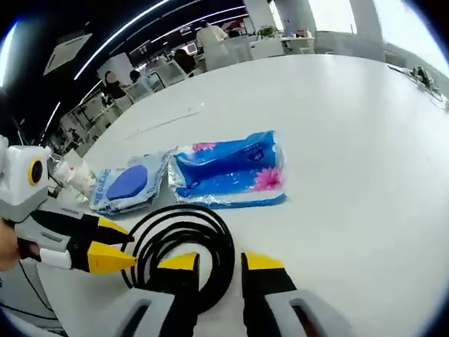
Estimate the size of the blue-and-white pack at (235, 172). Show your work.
Actual span ≈ 13.7 cm
Opposite edges: (169, 182), (283, 166)
Span in the image = √((283 − 169)² + (182 − 166)²) = 115 px
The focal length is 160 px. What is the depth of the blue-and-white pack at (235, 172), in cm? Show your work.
Depth = focal length × actual span ÷ span in the image = 160 × 13.7 ÷ 115 = 19.1 cm
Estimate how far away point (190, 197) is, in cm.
19.2
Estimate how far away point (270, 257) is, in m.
0.124
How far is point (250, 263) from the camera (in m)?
0.093
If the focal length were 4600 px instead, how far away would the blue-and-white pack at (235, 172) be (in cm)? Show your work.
Depth = focal length × actual span ÷ span in the image = 4600 × 13.7 ÷ 115 = 548.0 cm
